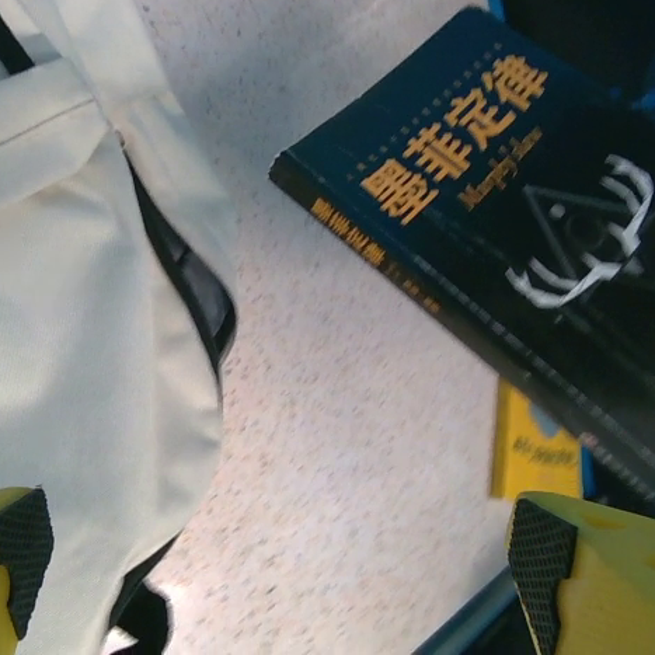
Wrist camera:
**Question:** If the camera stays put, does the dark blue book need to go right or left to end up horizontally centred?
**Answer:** Left.

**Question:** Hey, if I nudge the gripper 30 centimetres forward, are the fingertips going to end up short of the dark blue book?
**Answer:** No.

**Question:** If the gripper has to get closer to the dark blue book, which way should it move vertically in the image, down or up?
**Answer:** Up.

